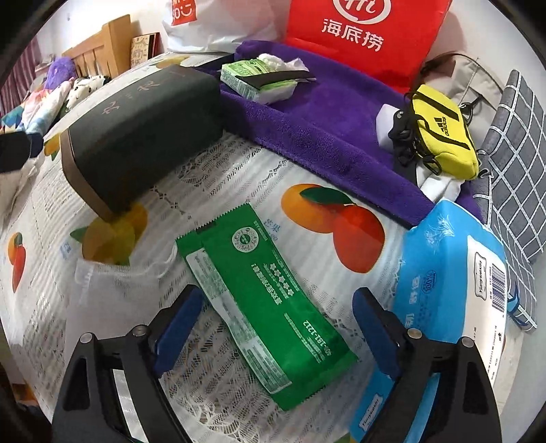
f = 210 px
- range delta the flat green packet located at column 259, row 296 minus the blue tissue pack located at column 454, row 273: 0.04 m
- range delta point column 354, row 222 minus point column 124, row 184: 0.04 m
- range delta point column 244, row 173 minus the white face mask located at column 113, row 290: 0.05 m
- point column 283, row 368 distance from lens: 0.10 m
- point column 373, row 227 distance from lens: 0.15 m
- straight-line distance point column 354, row 222 to the flat green packet located at column 259, row 296: 0.09 m
